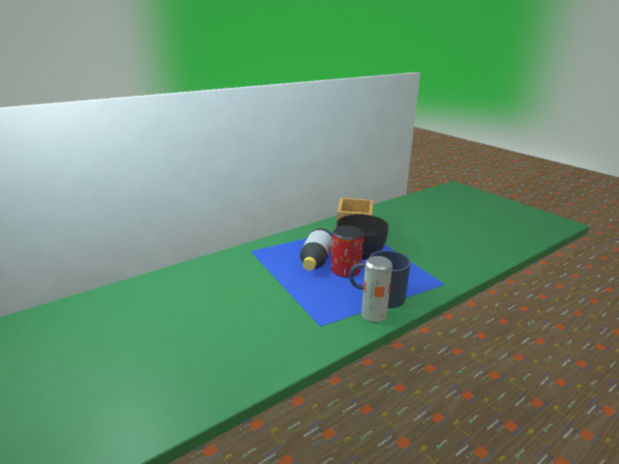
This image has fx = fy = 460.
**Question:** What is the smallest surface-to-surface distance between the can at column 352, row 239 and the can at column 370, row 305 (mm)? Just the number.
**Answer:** 131

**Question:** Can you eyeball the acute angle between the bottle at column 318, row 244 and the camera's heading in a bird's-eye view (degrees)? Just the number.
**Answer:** 13

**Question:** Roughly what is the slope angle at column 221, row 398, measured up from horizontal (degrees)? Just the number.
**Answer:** 0

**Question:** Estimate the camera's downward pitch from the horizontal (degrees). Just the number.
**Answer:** 26

